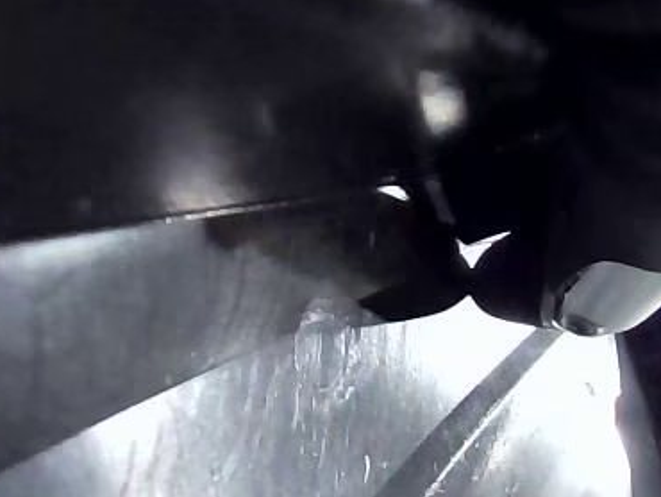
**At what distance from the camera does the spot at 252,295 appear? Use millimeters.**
85

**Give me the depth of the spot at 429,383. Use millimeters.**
110

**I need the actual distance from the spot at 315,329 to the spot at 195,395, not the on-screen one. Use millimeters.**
24

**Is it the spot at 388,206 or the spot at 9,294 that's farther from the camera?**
spot at 388,206

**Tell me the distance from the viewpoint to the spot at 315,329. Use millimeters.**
92

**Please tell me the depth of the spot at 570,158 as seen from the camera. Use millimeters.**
75

